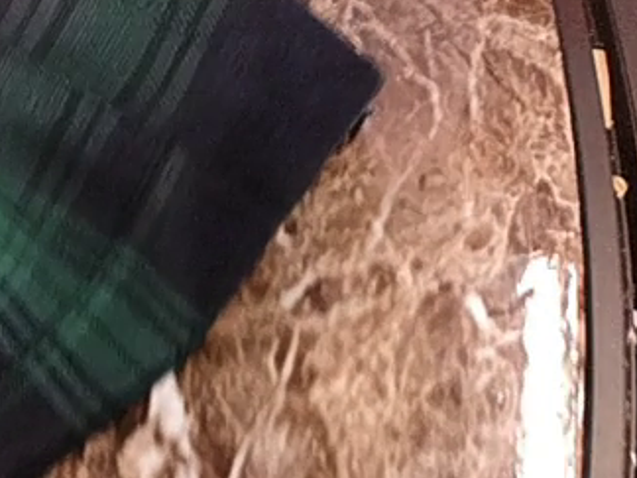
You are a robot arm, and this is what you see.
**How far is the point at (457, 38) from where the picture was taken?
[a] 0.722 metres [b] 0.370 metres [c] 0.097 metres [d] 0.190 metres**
[d] 0.190 metres

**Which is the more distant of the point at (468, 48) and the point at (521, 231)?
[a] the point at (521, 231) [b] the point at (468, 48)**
[b] the point at (468, 48)

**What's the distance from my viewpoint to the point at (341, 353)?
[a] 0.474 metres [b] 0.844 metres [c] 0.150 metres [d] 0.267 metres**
[c] 0.150 metres

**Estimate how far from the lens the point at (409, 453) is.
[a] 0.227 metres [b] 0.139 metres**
[b] 0.139 metres

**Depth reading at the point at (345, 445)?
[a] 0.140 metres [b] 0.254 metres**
[a] 0.140 metres

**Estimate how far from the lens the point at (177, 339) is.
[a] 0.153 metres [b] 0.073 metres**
[a] 0.153 metres

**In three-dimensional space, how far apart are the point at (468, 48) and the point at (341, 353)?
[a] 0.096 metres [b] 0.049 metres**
[a] 0.096 metres

